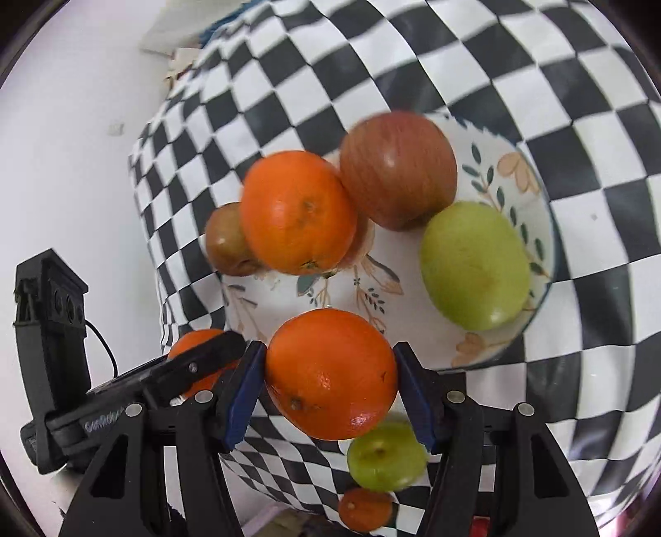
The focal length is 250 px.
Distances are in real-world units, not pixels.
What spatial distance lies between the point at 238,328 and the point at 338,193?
17.4 centimetres

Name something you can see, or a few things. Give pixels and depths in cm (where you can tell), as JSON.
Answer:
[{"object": "orange fruit", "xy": [298, 211], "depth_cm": 13.3}, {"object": "red apple", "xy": [399, 169], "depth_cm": 11.0}, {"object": "small orange", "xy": [366, 508]}, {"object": "floral plate", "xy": [508, 174], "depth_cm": 10.8}, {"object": "green fruit", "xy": [386, 455], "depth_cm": 12.6}, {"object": "green apple", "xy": [475, 267], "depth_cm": 9.8}]

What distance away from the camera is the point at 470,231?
96 mm

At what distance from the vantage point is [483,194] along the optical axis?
0.127 metres

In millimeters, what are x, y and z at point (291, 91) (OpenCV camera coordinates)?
(-30, -156, 167)

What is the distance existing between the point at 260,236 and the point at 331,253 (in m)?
0.043

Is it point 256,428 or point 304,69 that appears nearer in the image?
point 304,69

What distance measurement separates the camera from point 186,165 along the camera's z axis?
23.4 cm

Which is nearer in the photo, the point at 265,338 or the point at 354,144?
the point at 354,144

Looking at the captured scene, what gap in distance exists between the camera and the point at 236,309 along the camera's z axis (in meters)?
0.246

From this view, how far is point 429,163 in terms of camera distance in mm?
106

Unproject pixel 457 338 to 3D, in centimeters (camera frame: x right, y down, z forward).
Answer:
(7.6, 3.5, 13.4)

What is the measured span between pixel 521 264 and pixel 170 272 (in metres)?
0.356

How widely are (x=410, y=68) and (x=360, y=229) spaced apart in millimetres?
129

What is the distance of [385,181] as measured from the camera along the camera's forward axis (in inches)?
4.56

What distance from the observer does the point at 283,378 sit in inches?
3.65

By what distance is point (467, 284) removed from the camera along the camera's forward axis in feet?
0.336

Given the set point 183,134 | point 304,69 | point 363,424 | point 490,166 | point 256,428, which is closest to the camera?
point 363,424
